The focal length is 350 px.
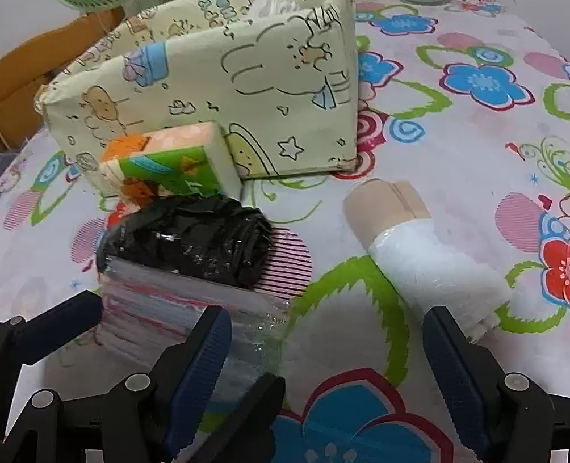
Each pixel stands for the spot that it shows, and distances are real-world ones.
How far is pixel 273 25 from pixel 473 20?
14.15 inches

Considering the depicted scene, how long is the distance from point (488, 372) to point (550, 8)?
74.0cm

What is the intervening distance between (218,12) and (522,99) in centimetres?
26.3

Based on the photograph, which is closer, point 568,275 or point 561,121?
point 568,275

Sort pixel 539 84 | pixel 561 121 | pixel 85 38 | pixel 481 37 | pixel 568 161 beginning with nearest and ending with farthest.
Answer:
pixel 568 161 < pixel 561 121 < pixel 539 84 < pixel 481 37 < pixel 85 38

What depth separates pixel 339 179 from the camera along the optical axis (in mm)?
199

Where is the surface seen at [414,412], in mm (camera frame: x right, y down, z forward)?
(46, 69, 112)

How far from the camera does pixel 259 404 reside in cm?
9.9

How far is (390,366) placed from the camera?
126 millimetres

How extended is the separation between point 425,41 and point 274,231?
0.902 feet

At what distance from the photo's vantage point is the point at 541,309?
120 mm

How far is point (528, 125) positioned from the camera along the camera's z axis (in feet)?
0.632

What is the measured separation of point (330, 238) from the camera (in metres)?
0.174

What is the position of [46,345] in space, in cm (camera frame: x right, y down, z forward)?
(-10.6, 5.0, 12.2)

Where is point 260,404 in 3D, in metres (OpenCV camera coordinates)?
(-0.009, 0.054, 0.100)

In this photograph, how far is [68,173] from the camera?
0.300m

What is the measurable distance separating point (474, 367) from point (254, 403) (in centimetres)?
6.5

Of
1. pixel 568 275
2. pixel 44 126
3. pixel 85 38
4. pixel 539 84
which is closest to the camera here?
pixel 568 275

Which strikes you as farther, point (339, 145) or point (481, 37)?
point (481, 37)

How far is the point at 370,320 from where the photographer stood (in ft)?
0.463

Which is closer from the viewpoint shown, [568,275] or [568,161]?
[568,275]

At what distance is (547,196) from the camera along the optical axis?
0.154m
